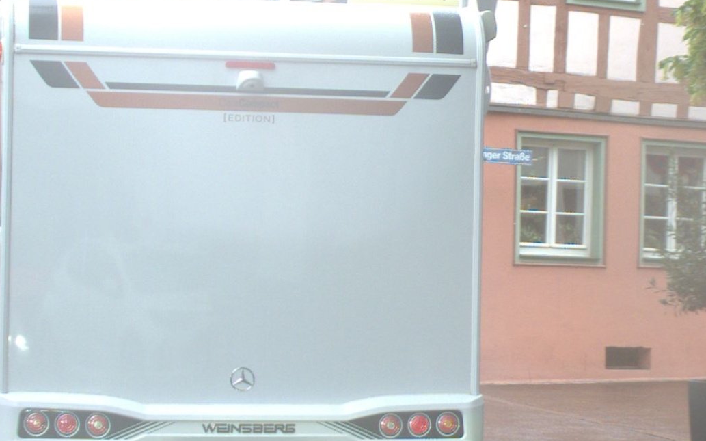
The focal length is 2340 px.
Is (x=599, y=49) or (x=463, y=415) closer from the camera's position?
(x=463, y=415)

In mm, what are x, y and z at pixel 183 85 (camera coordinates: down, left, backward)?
(-586, 739, -10236)

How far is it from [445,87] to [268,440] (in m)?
1.74

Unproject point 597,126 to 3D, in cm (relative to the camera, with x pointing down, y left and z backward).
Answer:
(-94, -247, -2360)

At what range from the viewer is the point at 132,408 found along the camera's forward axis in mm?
10185

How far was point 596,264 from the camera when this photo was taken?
23586mm

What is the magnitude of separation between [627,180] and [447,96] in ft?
44.1

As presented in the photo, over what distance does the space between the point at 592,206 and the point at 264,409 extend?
18.0m

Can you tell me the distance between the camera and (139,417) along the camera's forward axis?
397 inches

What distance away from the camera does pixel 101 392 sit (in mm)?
10137

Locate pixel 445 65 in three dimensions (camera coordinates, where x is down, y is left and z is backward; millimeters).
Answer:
(-683, -415, -10452)

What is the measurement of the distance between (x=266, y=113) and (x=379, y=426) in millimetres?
1458

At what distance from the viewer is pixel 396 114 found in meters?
10.4

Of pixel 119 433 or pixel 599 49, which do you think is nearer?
pixel 119 433

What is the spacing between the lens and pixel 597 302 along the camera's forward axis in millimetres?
23581

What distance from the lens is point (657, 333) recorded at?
23.9 meters

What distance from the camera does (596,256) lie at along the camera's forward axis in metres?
23.6

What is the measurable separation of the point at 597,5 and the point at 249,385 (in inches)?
554

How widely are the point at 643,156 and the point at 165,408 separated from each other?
1424 cm

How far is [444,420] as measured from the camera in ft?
34.1
